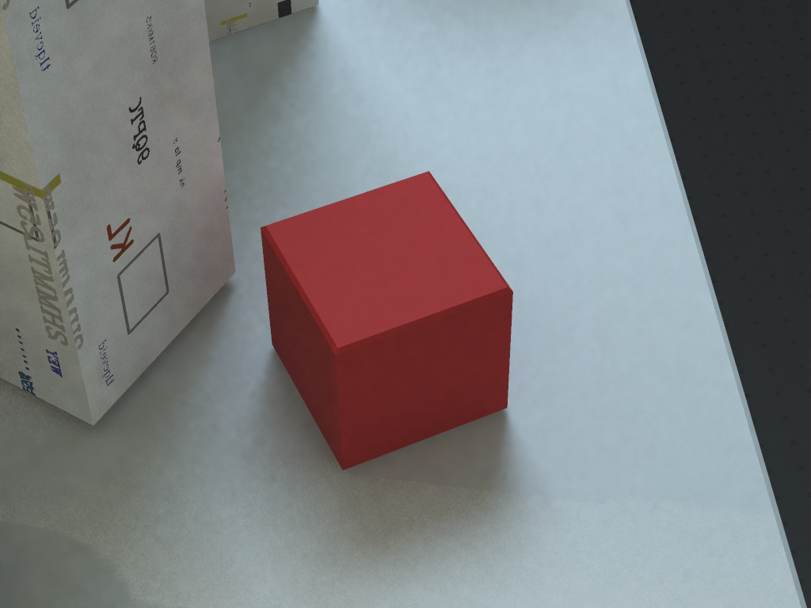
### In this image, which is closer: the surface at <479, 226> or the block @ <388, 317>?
The block @ <388, 317> is closest.

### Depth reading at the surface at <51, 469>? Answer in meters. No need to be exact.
0.47 m, roughly.

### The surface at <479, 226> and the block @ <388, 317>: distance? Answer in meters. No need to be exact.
~0.09 m

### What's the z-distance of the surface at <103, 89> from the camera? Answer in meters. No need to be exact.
Looks like 0.42 m.

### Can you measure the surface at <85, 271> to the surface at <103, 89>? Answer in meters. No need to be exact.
About 0.05 m.

